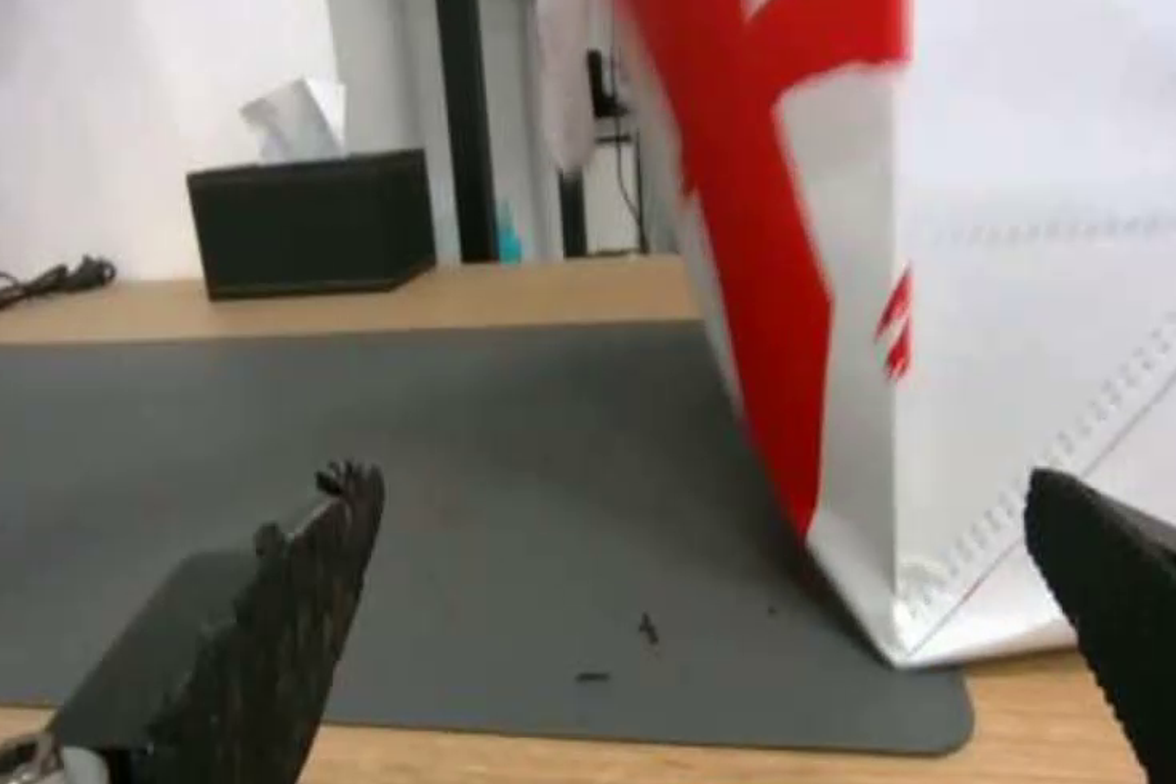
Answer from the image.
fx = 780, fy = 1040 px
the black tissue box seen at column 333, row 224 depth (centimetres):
75.3
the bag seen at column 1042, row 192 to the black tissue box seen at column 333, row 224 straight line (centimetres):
69.1
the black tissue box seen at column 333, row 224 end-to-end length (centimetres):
22.8
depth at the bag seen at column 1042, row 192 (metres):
0.209
